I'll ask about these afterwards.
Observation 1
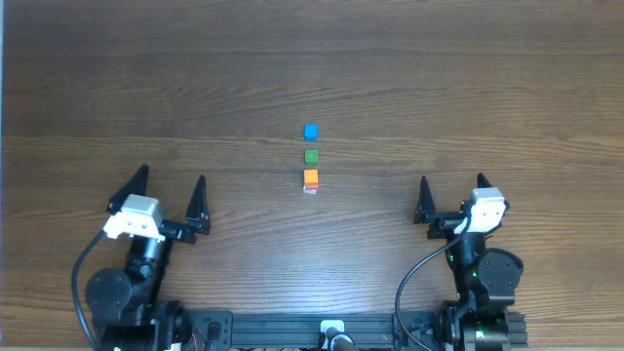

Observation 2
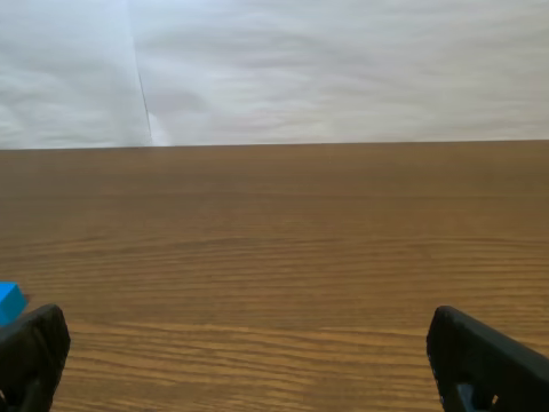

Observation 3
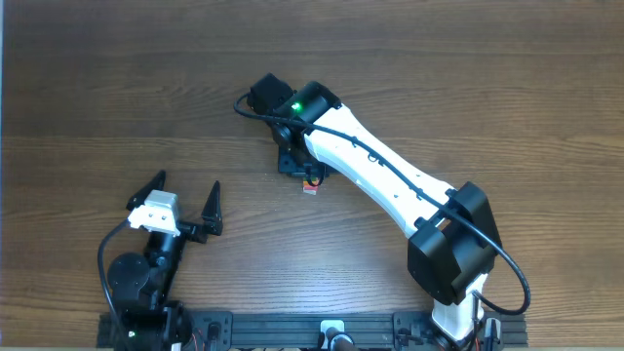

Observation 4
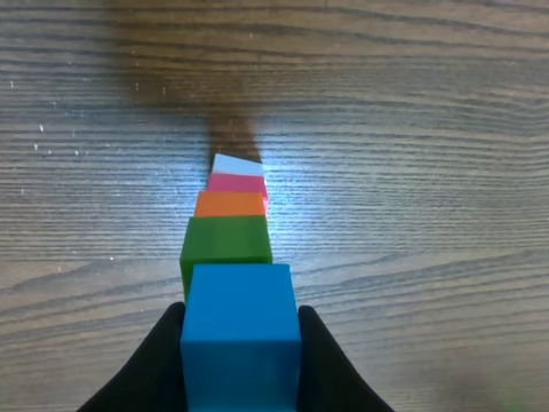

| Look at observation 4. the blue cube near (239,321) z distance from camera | 8 cm |
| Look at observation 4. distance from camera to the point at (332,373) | 7 cm |
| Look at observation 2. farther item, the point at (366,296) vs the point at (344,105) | The point at (344,105) |
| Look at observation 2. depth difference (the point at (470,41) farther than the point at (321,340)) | 24 cm |
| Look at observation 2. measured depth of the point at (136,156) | 61 cm |
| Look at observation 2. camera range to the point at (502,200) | 47 cm |
